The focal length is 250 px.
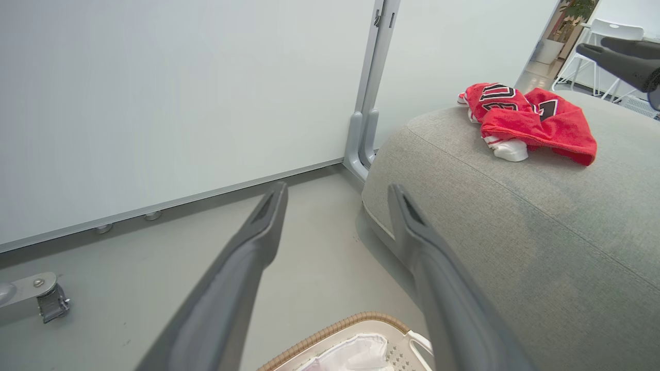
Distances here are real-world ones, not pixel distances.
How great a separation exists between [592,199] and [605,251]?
0.268ft

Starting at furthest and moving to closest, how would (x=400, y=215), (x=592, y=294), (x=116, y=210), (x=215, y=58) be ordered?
(x=116, y=210) > (x=215, y=58) > (x=592, y=294) > (x=400, y=215)

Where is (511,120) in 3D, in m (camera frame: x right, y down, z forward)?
(0.287, -0.119, 0.389)

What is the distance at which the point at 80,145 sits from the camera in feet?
1.484

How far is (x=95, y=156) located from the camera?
1.565ft

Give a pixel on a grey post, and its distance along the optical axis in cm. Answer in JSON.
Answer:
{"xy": [368, 77], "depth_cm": 73.5}

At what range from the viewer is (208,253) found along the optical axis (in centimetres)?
60.1

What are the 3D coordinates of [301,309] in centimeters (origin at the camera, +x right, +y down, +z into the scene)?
(-6.3, 24.3, 53.0)

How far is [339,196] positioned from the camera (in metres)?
0.833

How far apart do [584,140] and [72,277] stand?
3.266 ft

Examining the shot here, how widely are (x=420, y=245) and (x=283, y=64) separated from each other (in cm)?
60.3

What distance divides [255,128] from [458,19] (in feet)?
2.374

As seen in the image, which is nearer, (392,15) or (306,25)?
(306,25)

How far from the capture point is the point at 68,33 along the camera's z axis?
0.355 m

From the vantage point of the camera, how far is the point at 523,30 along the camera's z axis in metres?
0.984

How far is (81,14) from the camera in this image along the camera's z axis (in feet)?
1.153

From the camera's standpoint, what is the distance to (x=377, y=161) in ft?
1.833

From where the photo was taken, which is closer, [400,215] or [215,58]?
[400,215]
